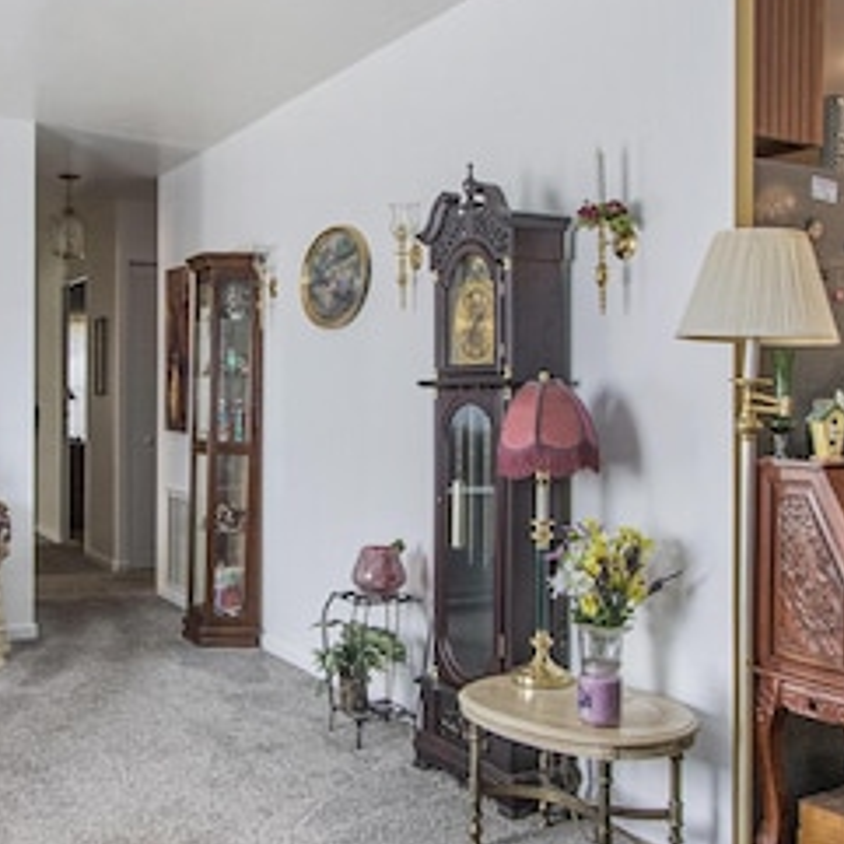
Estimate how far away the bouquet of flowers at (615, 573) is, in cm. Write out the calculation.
Edge pixels: (552, 573), (680, 573)
True span ≈ 32.7 cm
Span in pixels = 680 - 552 = 128 px
Focal length ≈ 1080 px
Depth = focal length · true span / span in pixels = 1080 · 32.7 / 128 = 275.9 cm
